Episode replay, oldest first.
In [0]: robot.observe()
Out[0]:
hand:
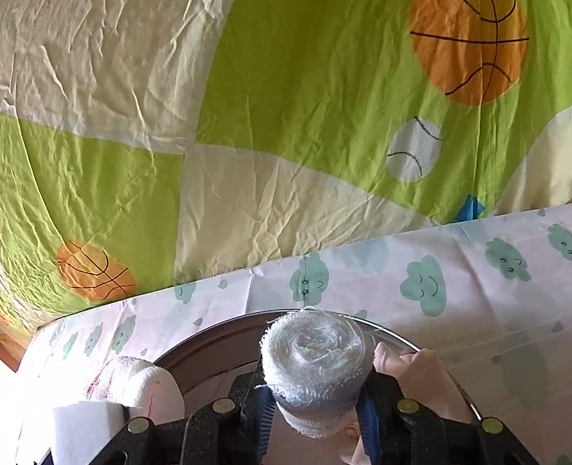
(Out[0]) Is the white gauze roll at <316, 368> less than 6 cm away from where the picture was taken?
no

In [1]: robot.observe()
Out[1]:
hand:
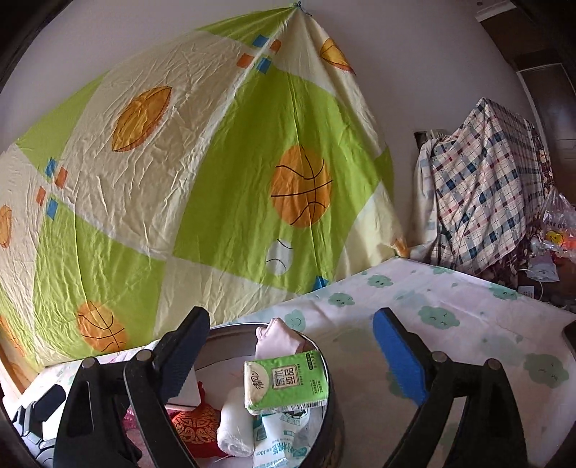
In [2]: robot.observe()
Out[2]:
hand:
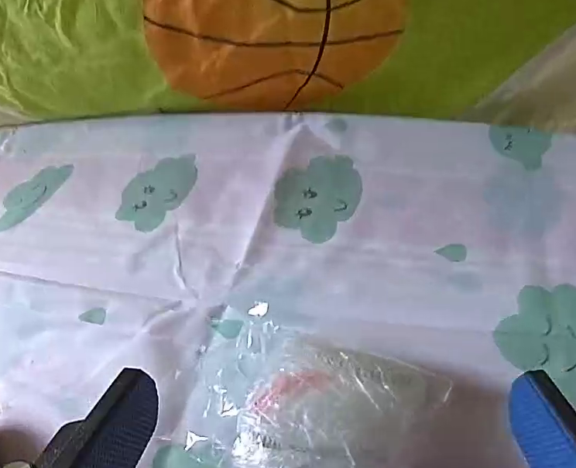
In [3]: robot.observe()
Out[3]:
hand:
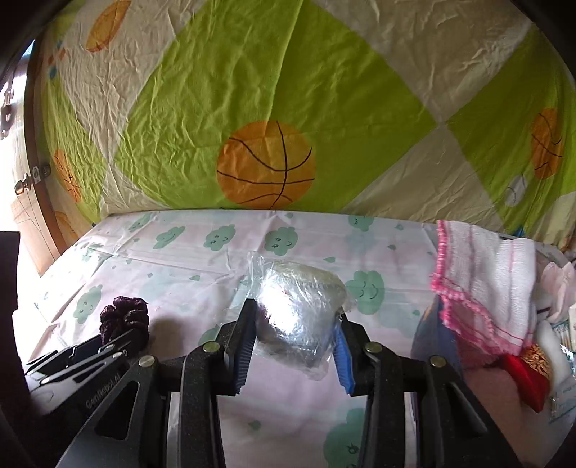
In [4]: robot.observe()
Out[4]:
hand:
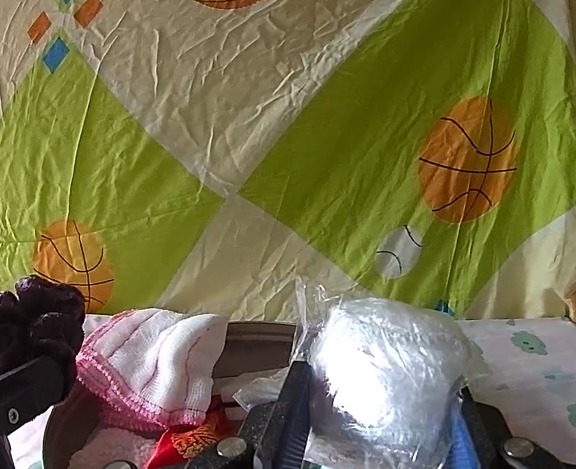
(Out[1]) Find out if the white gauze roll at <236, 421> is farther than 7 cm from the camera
yes

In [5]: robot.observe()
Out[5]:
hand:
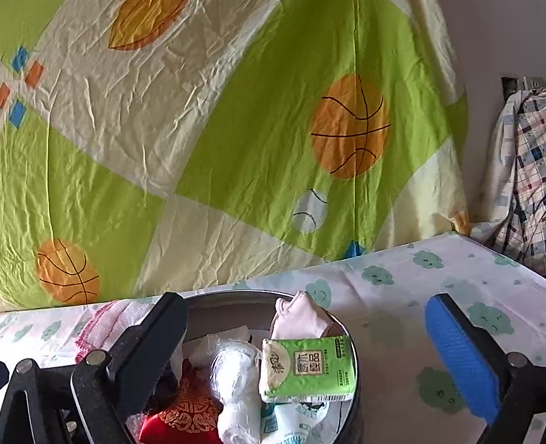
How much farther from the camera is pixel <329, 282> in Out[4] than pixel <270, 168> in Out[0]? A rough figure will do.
21 cm

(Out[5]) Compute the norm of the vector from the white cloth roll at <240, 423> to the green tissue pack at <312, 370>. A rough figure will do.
7 cm

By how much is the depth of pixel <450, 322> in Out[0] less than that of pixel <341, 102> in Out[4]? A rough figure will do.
24 cm

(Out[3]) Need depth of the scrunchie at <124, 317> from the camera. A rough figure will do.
15 cm

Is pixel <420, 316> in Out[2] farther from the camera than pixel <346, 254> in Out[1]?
no

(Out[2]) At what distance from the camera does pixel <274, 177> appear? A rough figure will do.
26 cm

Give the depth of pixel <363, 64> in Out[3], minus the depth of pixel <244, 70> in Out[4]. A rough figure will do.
-25 cm

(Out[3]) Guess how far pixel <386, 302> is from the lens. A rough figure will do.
20 cm

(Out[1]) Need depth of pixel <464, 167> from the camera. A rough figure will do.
41 cm

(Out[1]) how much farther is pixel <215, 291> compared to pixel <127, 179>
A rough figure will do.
11 cm

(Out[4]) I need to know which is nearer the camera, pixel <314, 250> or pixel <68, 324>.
pixel <68, 324>

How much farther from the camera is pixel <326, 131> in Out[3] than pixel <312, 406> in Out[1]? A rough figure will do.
10 cm

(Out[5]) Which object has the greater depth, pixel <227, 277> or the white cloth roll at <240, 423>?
pixel <227, 277>

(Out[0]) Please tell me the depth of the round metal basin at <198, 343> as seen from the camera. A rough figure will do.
21 cm

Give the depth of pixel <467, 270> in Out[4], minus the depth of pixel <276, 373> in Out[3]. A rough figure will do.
33 cm

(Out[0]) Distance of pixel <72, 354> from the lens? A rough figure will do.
37 cm

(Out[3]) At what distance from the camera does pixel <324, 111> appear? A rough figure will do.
24 cm

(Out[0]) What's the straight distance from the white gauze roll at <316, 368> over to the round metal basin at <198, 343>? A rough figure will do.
16 cm

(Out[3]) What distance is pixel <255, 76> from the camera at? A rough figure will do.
21 cm

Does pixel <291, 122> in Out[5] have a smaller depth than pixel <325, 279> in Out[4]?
yes

